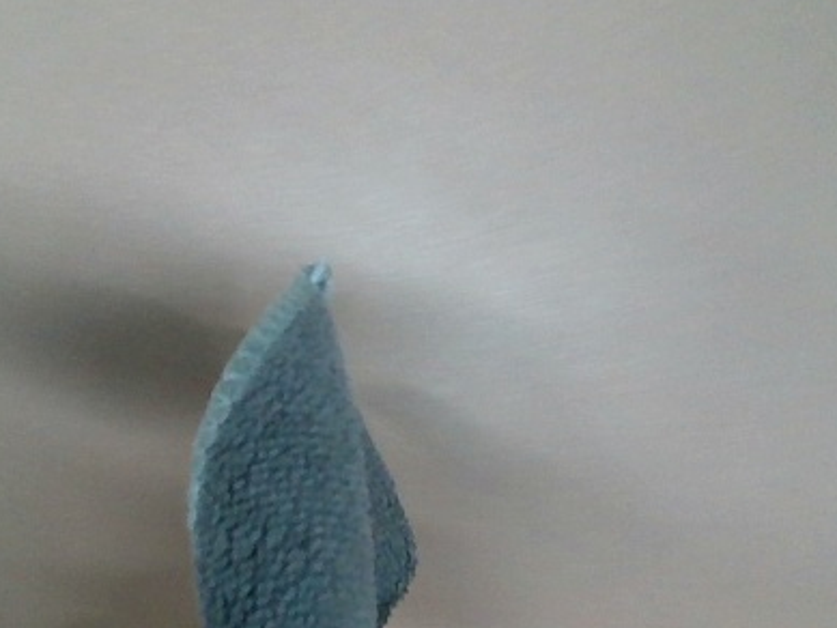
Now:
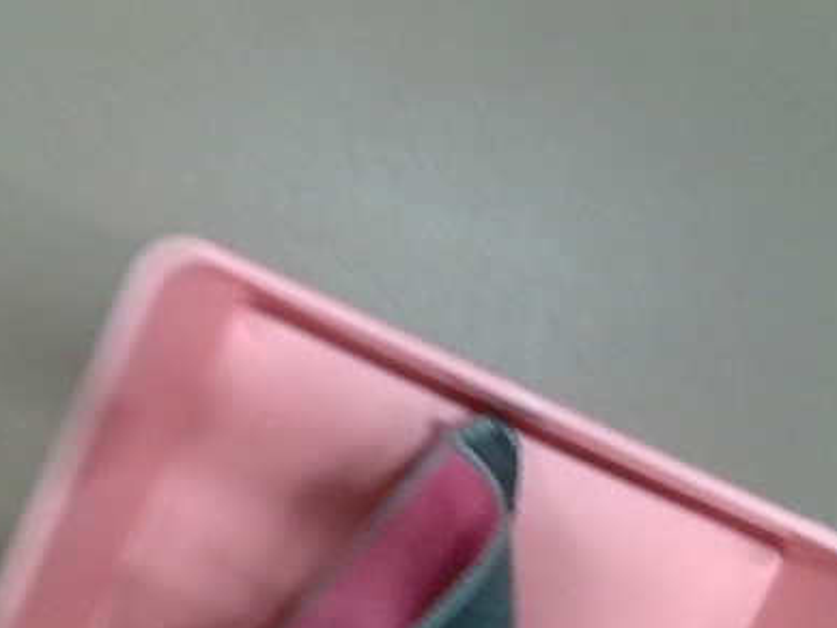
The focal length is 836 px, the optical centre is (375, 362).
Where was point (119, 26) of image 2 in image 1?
[479, 460]
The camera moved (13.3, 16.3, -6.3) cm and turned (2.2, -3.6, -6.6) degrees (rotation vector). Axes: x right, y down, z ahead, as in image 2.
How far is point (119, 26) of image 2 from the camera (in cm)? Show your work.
In image 1: (479, 460)
Lens distortion: small
Without the rotation = (479, 460) rotated by (-2.2, 3.6, 6.6) degrees = (519, 508)
Parallax in y = 508 - 26 = 482 px
Pixels from centre = 508 - 362 = 146 px
Depth = (focal length × move down - pixels from centre × move ahead) / parallax = (836 × 16.3 - 146 × (-6.3)) / 482 = (13626.8 - (-919.8)) / 482 = 14546.6 / 482 = 30.2 cm
